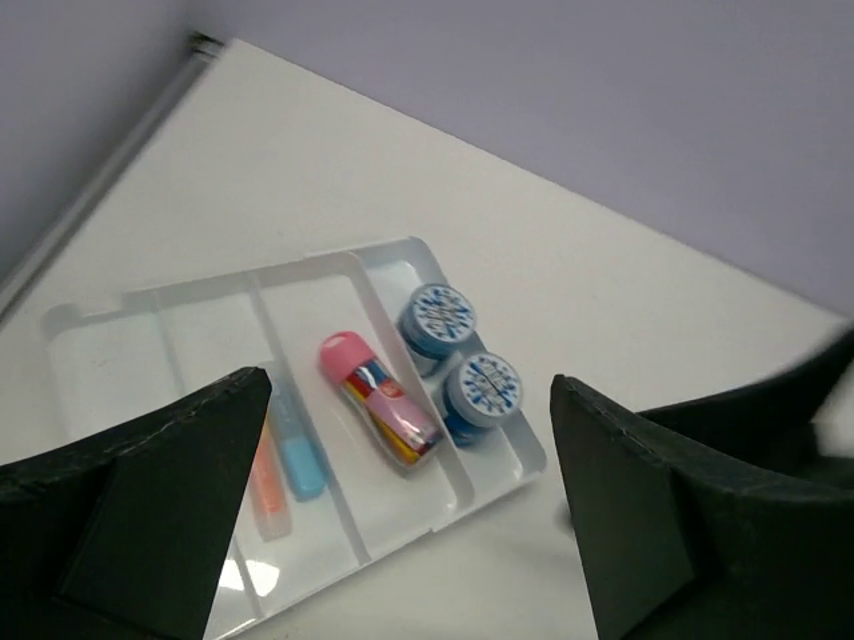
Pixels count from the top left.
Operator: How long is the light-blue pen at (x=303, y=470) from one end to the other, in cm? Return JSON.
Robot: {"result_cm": 9.4}
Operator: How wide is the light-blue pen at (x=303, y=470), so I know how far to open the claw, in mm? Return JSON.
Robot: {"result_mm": 24}
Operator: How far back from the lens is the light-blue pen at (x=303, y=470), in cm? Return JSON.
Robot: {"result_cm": 40.6}
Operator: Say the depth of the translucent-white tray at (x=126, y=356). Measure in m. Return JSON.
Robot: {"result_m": 0.414}
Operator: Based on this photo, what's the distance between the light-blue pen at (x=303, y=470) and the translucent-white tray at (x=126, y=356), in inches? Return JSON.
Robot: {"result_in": 6.6}
